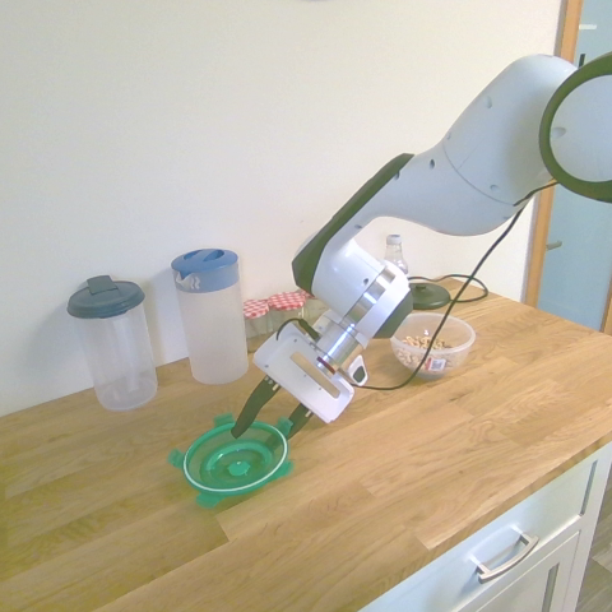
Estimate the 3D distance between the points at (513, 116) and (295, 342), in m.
0.407
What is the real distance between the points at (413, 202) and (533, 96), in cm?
15.3
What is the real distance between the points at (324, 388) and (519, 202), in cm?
41.4
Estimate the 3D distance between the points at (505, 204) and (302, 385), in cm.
39.8
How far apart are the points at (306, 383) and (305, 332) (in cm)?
8.0
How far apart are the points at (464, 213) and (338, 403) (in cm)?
41.1
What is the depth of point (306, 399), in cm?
78.1
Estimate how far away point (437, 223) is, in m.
0.541
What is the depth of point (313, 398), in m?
0.786
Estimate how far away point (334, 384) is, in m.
0.807
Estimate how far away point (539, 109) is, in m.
0.430
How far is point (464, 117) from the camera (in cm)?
49.3
